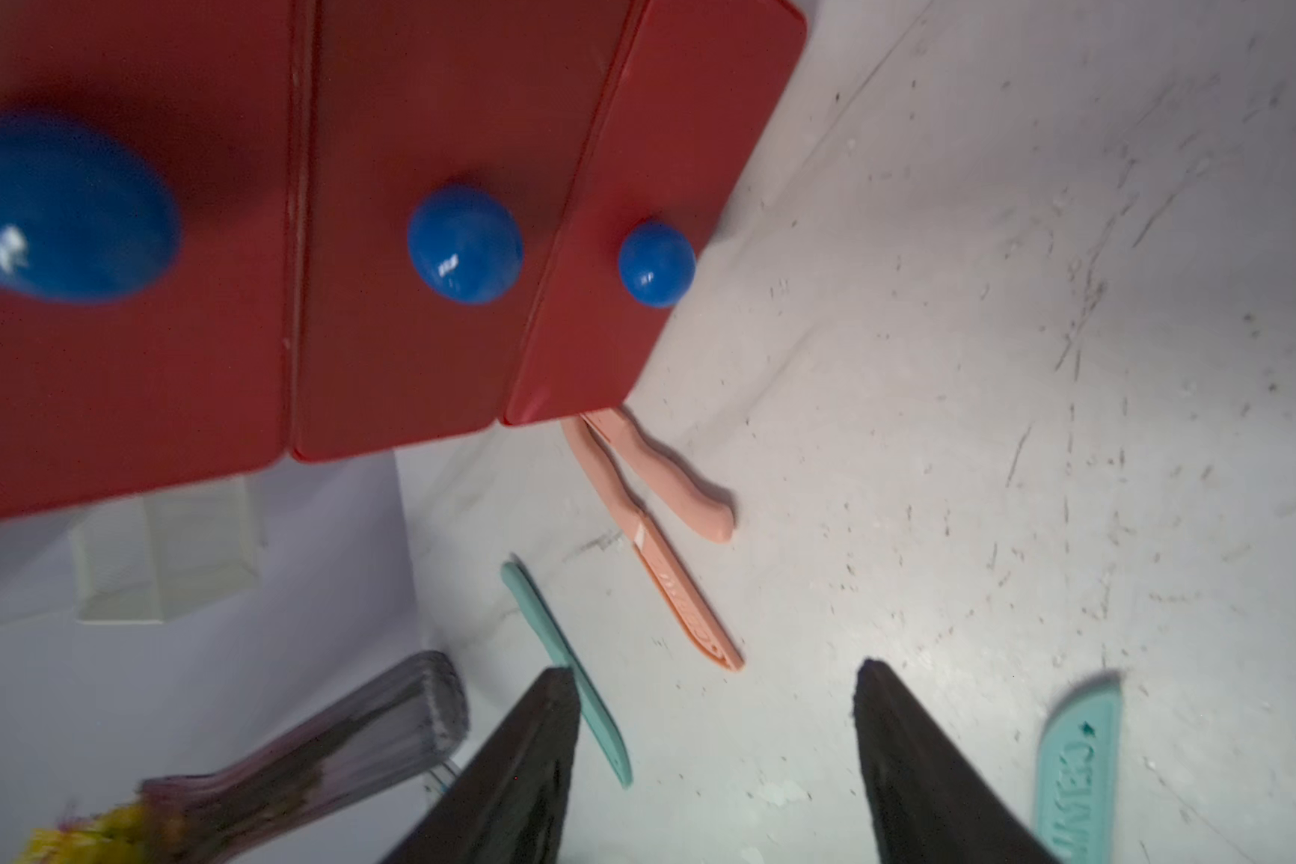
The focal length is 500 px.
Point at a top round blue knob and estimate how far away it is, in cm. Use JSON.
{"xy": [466, 244], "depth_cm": 14.4}
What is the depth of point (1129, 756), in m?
0.150
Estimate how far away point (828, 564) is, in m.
0.211
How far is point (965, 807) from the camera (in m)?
0.061
